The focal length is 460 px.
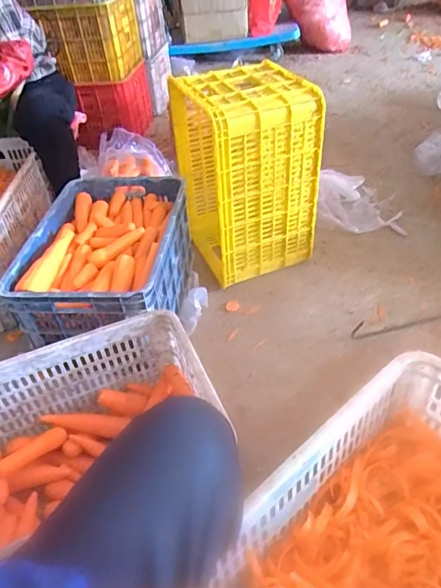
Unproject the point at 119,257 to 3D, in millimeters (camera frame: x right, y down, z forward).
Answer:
(-249, -92, 1149)

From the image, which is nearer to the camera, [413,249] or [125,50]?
[413,249]

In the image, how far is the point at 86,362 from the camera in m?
0.923

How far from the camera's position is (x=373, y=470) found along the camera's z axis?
74.6cm

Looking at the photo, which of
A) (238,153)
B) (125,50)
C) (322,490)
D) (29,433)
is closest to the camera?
(322,490)

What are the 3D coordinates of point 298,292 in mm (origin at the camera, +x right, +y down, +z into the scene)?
(229, -4, 1352)

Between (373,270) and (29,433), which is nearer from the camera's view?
(29,433)

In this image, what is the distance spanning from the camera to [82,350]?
0.897 meters

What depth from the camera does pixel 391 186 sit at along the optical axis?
1.752 m

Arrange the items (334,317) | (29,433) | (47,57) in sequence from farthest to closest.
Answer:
(47,57)
(334,317)
(29,433)

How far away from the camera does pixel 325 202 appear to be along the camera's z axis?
1639 millimetres

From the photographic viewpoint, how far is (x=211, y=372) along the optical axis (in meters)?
1.154

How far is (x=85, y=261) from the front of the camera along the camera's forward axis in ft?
3.746

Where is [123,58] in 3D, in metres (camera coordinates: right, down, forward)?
(-0.407, -0.988, 1.948)

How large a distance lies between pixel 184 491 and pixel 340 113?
2.113 metres

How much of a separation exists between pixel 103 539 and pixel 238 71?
46.18 inches

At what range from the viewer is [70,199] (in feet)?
4.444

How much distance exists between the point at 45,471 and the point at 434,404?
0.744 m

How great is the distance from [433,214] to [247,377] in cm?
95.9

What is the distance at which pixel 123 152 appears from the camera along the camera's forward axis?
162.0cm

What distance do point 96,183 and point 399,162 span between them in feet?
4.029

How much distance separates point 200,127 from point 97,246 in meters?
0.486

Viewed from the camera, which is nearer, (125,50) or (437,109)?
(125,50)
